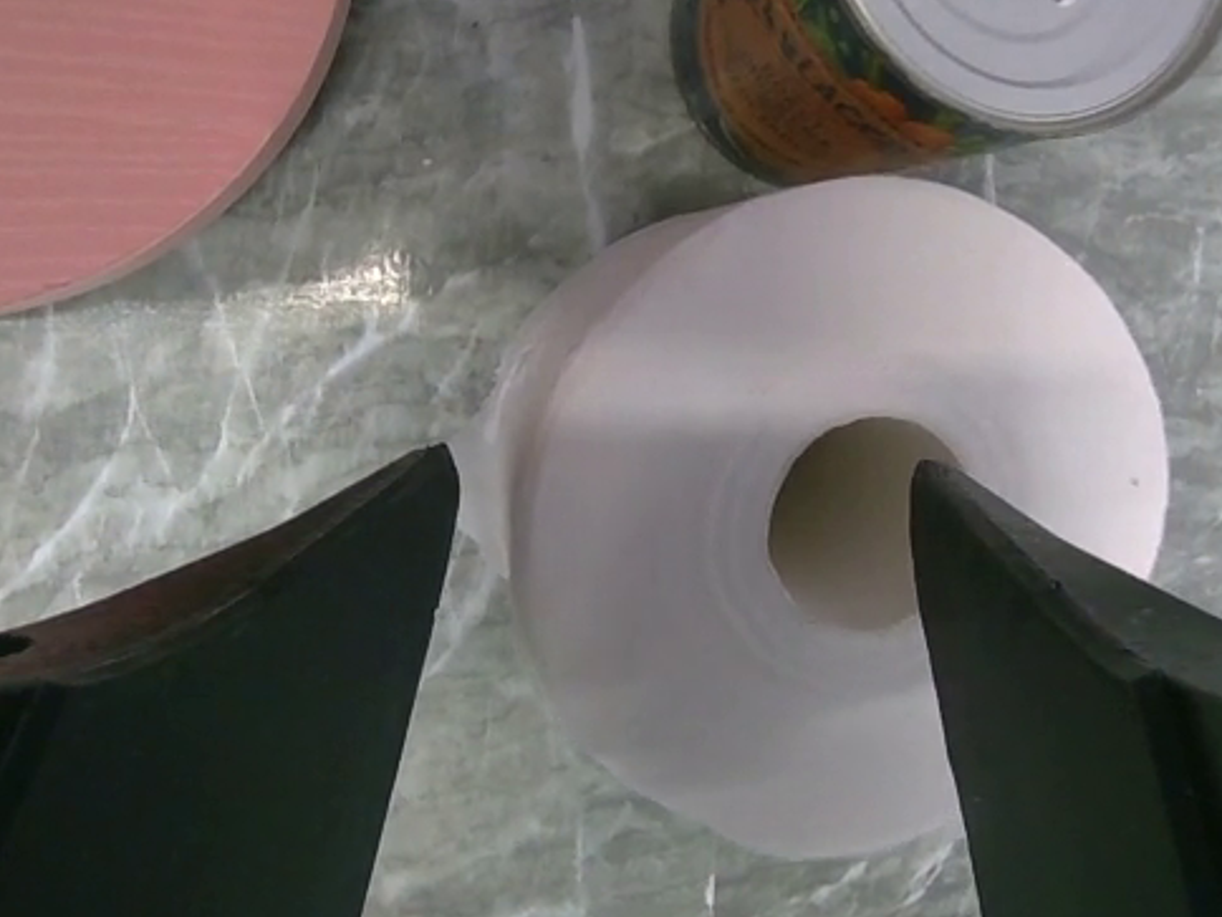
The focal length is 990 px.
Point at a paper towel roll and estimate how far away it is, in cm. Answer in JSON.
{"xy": [713, 418], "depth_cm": 15.0}
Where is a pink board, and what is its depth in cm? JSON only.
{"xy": [119, 64], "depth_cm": 19.0}
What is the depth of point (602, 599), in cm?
14.8
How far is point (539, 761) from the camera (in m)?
0.250
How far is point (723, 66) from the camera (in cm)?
20.7
